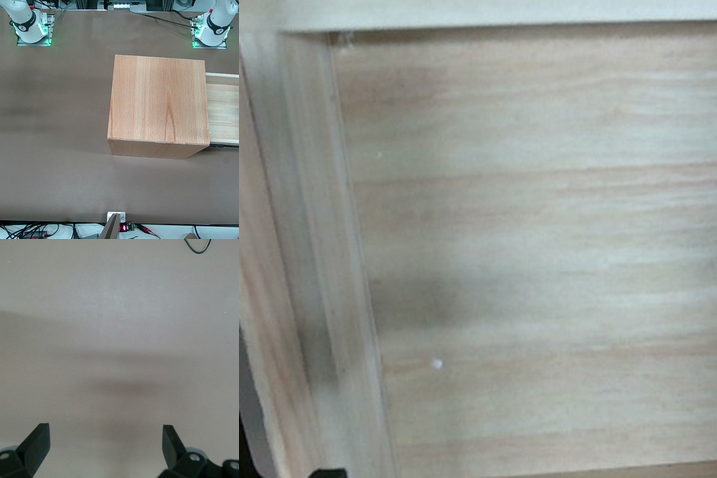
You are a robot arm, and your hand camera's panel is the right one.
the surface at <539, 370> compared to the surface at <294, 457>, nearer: surface at <294, 457>
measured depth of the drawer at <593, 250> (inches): 13.1
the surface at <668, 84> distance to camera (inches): 11.8
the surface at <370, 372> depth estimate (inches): 13.5
